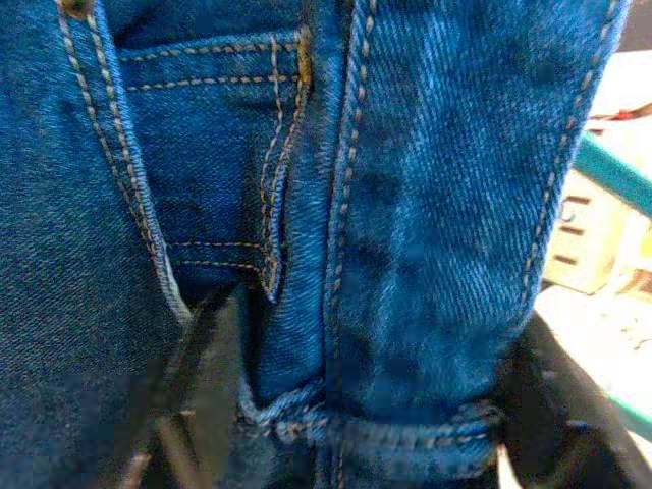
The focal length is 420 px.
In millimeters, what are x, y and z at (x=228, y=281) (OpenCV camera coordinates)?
(-24, 10, 100)

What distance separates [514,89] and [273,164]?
4.7 cm

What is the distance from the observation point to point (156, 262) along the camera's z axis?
0.10 meters

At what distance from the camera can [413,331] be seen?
79 mm

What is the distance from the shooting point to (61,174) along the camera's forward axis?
0.289 ft

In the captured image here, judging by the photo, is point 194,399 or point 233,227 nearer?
point 194,399

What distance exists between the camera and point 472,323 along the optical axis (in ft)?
0.25

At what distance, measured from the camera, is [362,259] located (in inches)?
3.10

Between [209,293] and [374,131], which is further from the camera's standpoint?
[209,293]

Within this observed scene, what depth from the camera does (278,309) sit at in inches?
3.45

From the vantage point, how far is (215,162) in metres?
0.09

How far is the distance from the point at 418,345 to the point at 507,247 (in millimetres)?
25

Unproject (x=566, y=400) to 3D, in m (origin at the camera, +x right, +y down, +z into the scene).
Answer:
(0.039, 0.026, 0.066)

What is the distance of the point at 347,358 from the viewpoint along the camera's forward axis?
8.6cm

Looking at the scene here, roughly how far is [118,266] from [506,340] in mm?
86

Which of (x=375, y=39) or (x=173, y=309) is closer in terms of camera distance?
(x=375, y=39)

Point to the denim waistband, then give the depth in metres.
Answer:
(387, 418), 0.082 metres

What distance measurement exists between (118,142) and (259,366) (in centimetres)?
5.8
